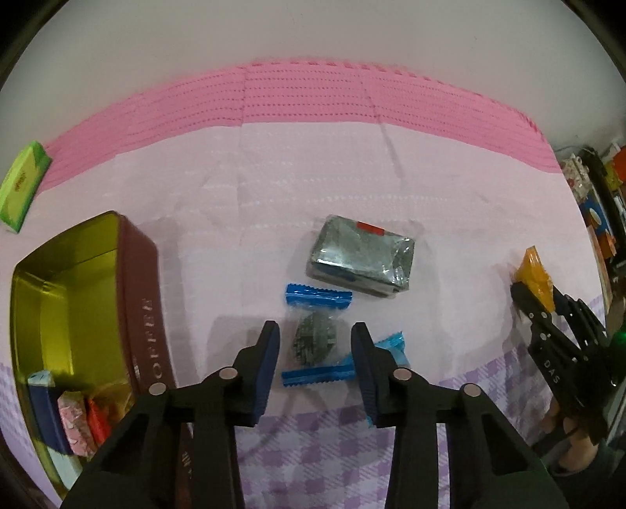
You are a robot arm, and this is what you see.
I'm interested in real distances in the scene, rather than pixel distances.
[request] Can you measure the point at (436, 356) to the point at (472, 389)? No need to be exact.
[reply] 9 cm
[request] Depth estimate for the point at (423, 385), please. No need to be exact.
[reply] 7 cm
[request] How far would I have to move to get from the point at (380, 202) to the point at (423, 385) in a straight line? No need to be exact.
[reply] 15 cm
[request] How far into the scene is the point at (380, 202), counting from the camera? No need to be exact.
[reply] 18 cm
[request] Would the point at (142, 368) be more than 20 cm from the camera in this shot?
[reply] No
